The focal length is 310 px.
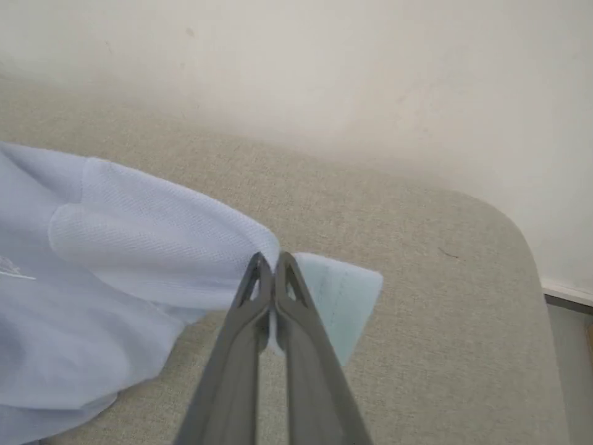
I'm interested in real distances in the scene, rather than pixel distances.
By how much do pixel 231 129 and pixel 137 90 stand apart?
0.154 metres

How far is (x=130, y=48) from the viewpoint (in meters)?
0.388

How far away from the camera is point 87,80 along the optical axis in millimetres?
446

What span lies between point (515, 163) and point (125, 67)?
1.836 ft

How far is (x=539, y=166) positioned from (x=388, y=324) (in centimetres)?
34.1

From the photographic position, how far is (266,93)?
410mm

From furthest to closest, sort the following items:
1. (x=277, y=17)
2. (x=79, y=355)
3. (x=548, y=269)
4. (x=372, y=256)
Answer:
(x=548, y=269) → (x=277, y=17) → (x=372, y=256) → (x=79, y=355)

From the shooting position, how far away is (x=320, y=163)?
0.359m

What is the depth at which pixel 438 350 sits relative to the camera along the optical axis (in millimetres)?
255

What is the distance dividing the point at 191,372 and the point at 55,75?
0.524 metres

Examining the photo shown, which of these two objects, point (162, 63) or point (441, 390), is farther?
point (162, 63)

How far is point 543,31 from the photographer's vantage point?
29.1cm

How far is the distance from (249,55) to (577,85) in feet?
1.177

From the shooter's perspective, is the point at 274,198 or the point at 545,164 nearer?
the point at 274,198

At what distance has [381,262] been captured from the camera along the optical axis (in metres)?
0.286

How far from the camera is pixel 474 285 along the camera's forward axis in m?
0.299

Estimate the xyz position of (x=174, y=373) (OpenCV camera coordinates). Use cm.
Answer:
(-8.4, 10.4, 20.3)

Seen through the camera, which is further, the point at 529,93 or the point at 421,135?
the point at 421,135

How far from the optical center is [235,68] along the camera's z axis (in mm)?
385

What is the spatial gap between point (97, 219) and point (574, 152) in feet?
1.698

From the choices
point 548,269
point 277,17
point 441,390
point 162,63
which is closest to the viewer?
point 441,390

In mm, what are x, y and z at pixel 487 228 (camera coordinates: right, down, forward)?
(209, 7, 350)

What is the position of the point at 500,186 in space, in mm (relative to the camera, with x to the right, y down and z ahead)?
(299, -52, 468)
